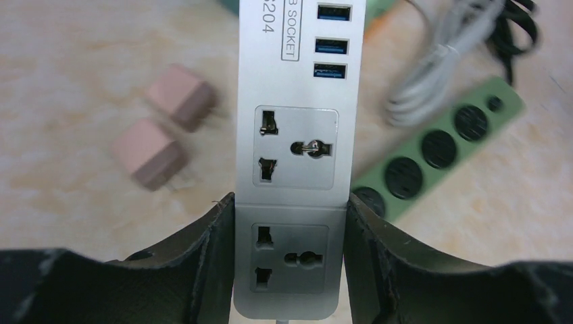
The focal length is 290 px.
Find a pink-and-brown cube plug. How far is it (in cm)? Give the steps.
Location: (180, 94)
Opposite edges: (158, 78), (206, 114)
Span in the image = sqrt((206 - 158)**2 + (114 - 78)**2) = 60 px
Actual span ~ 4.8 cm
Distance = focal length * actual span / span in the image = 290 * 4.8 / 60 = 23.2 cm
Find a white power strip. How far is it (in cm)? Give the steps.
Location: (301, 36)
Opposite edges: (236, 157), (351, 160)
Span in the image = sqrt((351 - 236)**2 + (160 - 157)**2) = 115 px
Actual span ~ 4.8 cm
Distance = focal length * actual span / span in the image = 290 * 4.8 / 115 = 12.1 cm
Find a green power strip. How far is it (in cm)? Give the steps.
Location: (392, 185)
Opposite edges: (423, 129), (455, 166)
Span in the image = sqrt((455 - 423)**2 + (166 - 129)**2) = 49 px
Actual span ~ 4.2 cm
Distance = focal length * actual span / span in the image = 290 * 4.2 / 49 = 24.9 cm
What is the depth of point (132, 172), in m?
0.218
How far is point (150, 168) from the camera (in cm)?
22.0
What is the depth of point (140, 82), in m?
0.264
